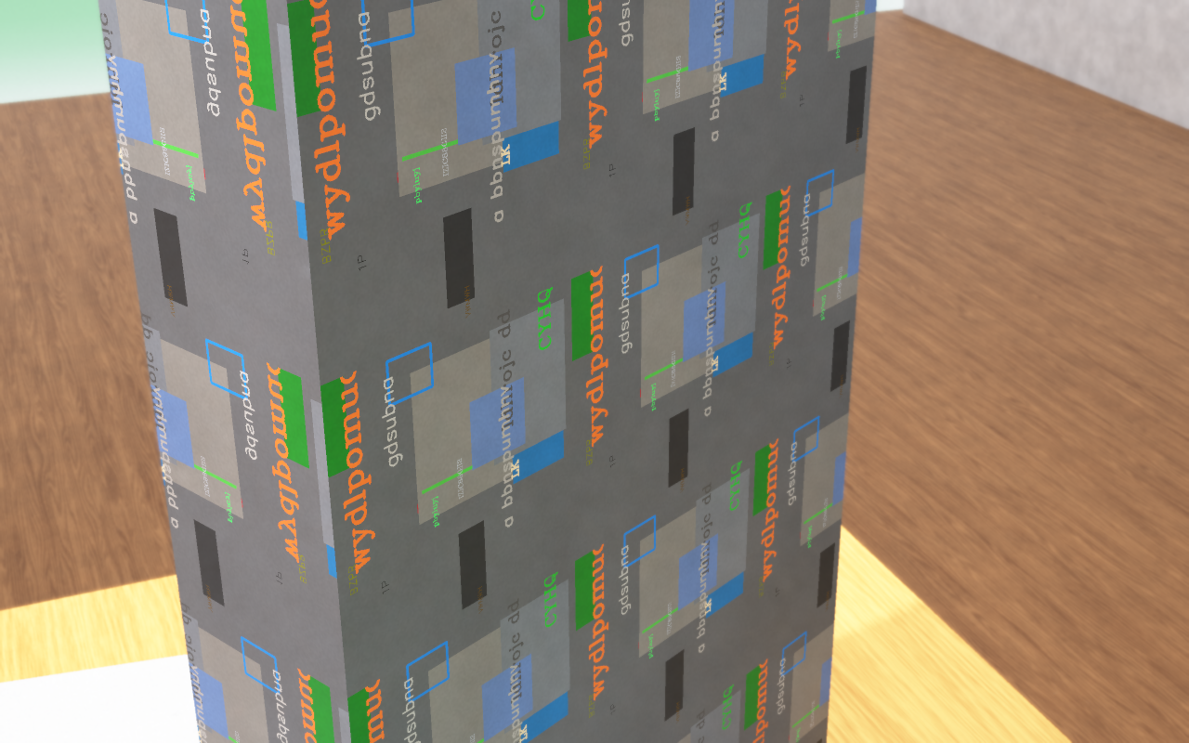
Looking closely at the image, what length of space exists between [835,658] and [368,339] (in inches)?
12.37

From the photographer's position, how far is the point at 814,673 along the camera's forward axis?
48.9cm

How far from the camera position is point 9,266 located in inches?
135.54

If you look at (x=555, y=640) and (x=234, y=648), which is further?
(x=555, y=640)

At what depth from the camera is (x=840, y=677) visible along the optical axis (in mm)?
564

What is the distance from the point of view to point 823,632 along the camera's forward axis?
48.6 centimetres

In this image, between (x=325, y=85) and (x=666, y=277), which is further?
(x=666, y=277)

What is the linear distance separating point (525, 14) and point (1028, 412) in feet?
8.512

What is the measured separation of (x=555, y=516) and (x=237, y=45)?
5.29 inches

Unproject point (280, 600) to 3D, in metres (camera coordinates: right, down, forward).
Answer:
(-0.065, 0.047, 0.337)

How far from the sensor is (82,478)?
102.43 inches

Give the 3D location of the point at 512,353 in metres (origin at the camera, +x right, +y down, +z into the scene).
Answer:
(-0.017, -0.004, 0.341)

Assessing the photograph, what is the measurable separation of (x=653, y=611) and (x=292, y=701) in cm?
10.2

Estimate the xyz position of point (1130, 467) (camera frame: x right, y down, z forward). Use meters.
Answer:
(0.863, 0.155, 2.614)

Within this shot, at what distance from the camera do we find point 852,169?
424 mm

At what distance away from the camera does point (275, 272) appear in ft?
0.982

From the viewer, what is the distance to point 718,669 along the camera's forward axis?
445mm

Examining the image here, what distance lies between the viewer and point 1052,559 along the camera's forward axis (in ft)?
7.759

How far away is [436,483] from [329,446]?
0.108 ft

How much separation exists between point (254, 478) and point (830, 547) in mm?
203

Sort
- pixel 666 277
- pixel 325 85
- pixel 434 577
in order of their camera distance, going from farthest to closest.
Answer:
pixel 666 277 > pixel 434 577 > pixel 325 85

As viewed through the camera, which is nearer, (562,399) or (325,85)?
(325,85)

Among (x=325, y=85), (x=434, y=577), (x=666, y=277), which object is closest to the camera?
(x=325, y=85)
